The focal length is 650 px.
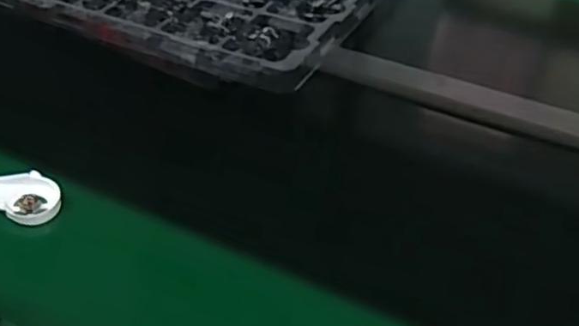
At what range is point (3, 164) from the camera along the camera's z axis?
1.744ft

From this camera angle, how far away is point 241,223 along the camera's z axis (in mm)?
700

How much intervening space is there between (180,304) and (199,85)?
22.0 cm

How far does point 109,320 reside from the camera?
0.592m

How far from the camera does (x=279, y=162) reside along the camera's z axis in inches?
28.50

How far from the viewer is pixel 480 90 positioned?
686mm

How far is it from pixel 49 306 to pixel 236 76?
278 millimetres

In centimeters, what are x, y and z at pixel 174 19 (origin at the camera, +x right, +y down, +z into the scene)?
(-12.5, -15.4, 69.6)

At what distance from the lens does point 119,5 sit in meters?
0.714

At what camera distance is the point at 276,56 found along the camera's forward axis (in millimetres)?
659

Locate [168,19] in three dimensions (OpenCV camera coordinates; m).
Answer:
(-0.132, -0.154, 0.696)

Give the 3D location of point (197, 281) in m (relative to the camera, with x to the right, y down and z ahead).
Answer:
(-0.096, 0.122, 0.661)

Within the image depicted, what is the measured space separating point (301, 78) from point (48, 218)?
0.865 feet

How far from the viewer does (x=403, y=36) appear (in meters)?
1.113

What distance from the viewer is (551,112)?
676mm
